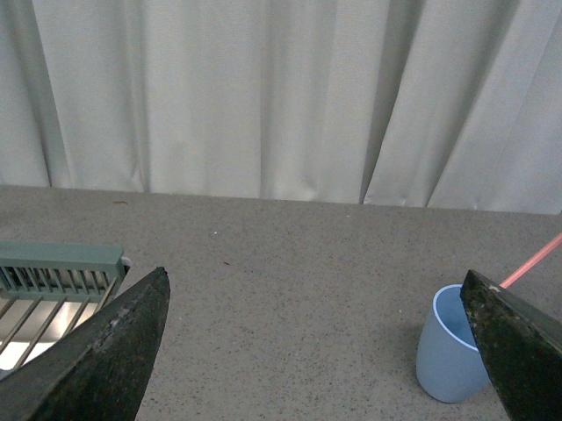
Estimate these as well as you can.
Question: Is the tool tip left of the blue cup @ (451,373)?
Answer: yes

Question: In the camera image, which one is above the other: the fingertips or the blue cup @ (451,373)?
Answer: the fingertips

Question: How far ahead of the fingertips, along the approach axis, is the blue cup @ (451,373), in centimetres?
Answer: about 12.6 centimeters

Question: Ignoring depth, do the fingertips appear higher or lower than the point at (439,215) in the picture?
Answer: lower

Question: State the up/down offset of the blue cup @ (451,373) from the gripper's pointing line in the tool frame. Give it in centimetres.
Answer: 21.6 centimeters down

